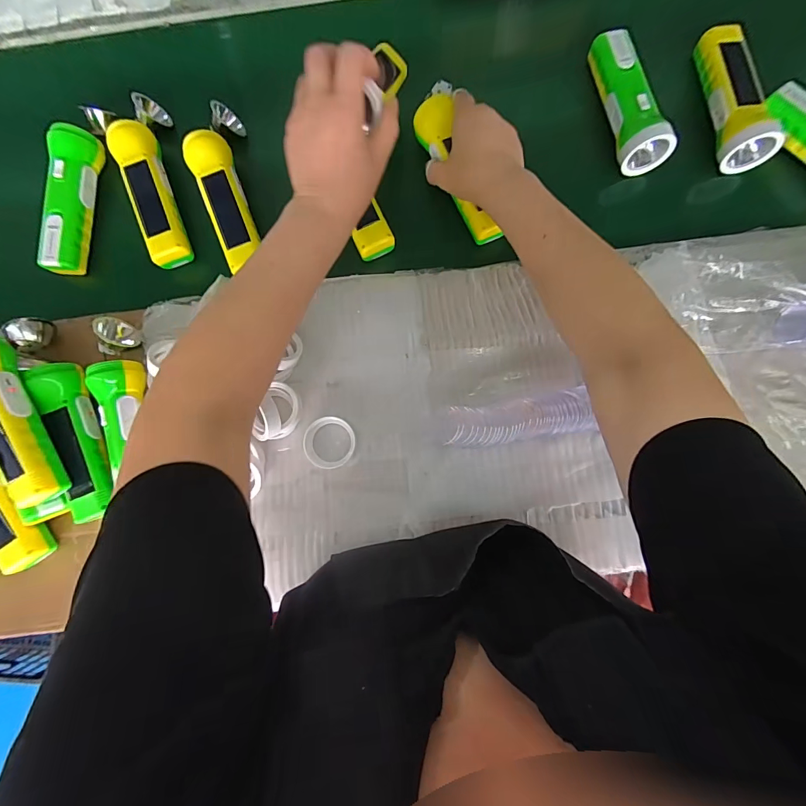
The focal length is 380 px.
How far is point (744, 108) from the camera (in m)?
0.378
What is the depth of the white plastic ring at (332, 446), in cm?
40.8
